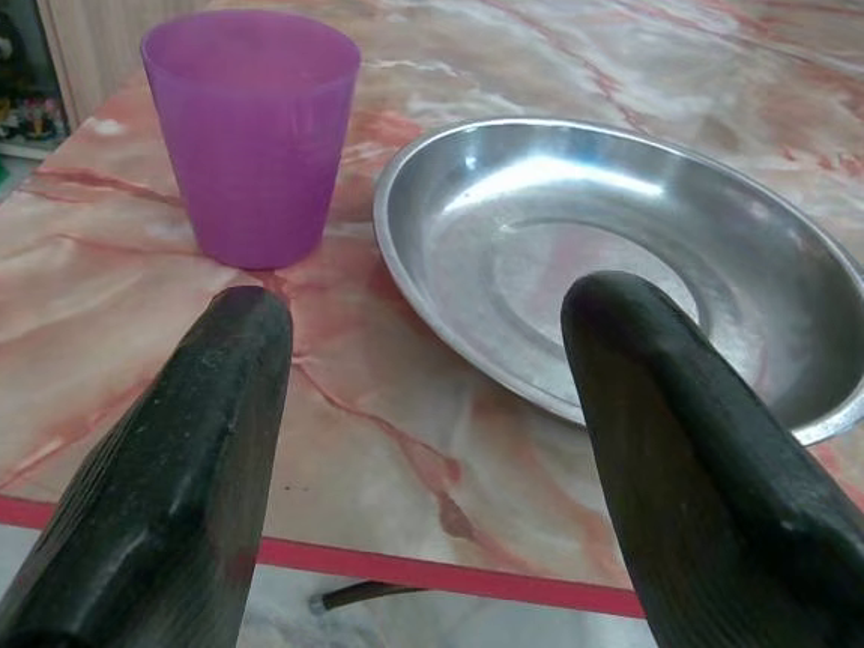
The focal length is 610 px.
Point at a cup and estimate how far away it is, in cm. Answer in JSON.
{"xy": [251, 133], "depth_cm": 19.7}
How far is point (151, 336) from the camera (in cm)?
21.6
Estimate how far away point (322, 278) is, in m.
0.248
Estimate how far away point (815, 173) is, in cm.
37.7
